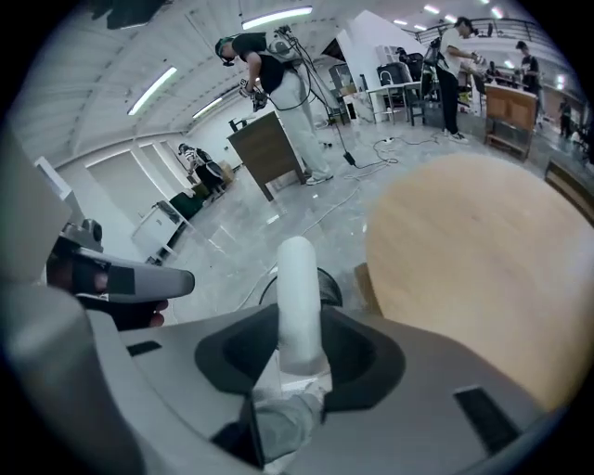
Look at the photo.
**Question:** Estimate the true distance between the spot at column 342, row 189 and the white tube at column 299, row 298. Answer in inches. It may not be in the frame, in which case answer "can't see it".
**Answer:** 42.4

